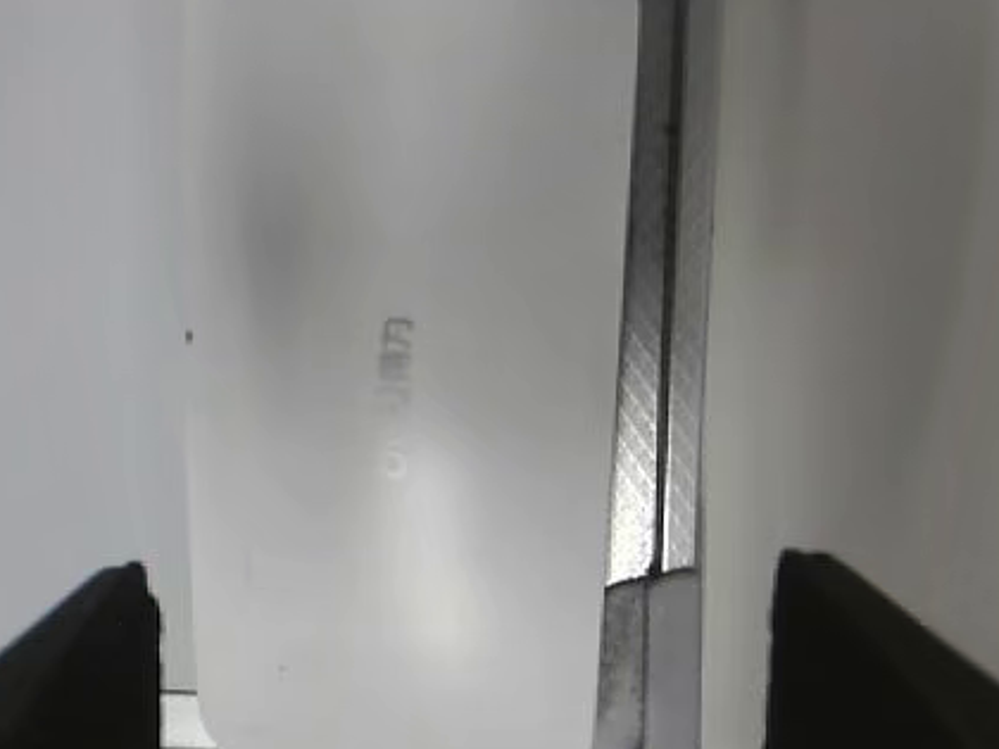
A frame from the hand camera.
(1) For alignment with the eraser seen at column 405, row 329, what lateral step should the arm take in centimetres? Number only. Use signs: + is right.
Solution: -0.6
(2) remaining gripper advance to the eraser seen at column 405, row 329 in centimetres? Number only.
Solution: 5.5
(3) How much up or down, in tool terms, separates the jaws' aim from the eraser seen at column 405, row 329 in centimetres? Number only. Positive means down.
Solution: -1.3
